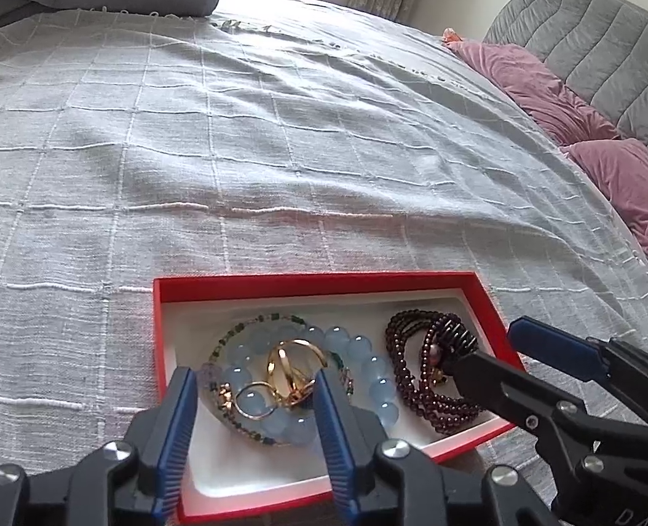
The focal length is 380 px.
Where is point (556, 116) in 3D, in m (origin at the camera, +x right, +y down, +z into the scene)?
(0.734, -0.446, 0.940)

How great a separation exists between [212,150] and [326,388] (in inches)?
9.88

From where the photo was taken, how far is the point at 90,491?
5.5 cm

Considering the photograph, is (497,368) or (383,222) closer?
(497,368)

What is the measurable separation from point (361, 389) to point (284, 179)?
0.606 feet

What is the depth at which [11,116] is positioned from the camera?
0.247 metres

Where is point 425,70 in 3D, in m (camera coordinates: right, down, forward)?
(0.257, -0.450, 0.794)

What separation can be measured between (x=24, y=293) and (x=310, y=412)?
167 millimetres

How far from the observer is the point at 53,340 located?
0.500ft

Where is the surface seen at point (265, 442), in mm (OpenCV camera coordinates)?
(-20, 67, 130)

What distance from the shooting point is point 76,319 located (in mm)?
167

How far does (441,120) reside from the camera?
22.80 inches

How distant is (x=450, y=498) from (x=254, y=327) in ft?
0.363

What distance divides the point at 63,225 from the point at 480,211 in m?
0.354

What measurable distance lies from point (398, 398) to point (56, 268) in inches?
7.84

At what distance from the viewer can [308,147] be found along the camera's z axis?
0.348 metres

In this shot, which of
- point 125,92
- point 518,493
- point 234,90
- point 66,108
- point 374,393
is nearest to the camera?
point 518,493

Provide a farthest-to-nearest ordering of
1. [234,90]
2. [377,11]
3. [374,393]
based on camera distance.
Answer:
[377,11] > [234,90] > [374,393]

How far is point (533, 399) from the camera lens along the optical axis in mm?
116

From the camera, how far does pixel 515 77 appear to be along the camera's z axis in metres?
1.070

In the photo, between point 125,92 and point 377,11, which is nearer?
point 125,92

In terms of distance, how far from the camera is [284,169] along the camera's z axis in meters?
0.313
